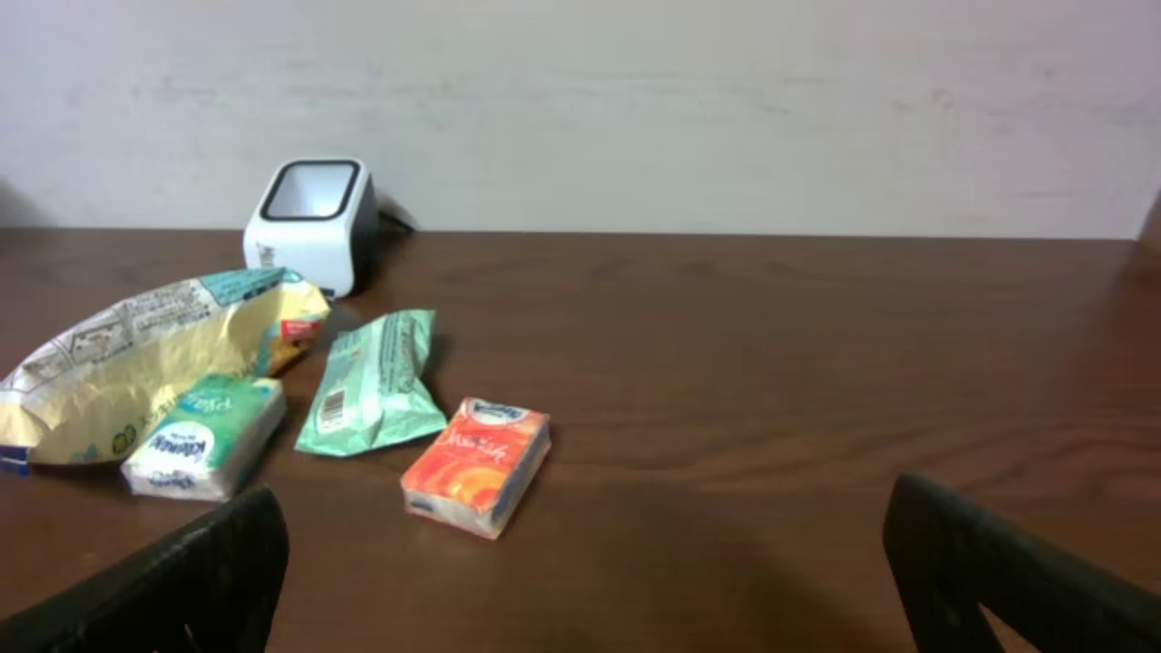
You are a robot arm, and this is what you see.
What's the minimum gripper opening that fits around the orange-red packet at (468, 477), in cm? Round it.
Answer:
5 centimetres
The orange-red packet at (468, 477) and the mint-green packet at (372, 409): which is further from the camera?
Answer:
the mint-green packet
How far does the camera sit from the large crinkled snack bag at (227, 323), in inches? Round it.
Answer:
14 inches
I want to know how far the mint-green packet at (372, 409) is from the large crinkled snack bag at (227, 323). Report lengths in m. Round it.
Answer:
0.11 metres
